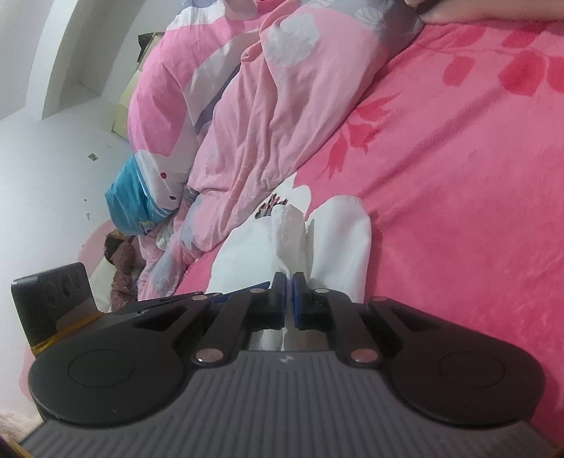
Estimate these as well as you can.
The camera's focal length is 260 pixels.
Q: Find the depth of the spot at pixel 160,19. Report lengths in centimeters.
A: 176.6 centimeters.
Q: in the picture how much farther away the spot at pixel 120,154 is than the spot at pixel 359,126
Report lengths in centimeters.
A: 173.9 centimeters.
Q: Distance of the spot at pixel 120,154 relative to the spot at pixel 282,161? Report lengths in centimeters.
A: 229.5 centimeters.
